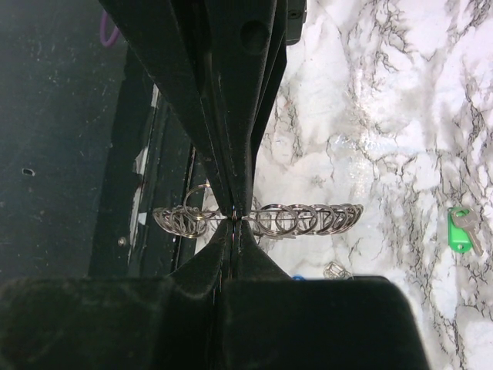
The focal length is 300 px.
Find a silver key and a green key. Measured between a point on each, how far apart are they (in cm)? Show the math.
Silver key: pixel (464, 217), depth ≈ 32.7 cm
Green key: pixel (459, 242), depth ≈ 32.5 cm
Difference in the image plane ≈ 2.8 cm
Depth difference = 32.7 - 32.5 = 0.2 cm
Total distance = √(difference in the image plane² + depth difference²) = √(2.8² + 0.2²) = 2.8 cm
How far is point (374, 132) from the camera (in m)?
0.36
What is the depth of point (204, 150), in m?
0.11
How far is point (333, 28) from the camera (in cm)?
38.4
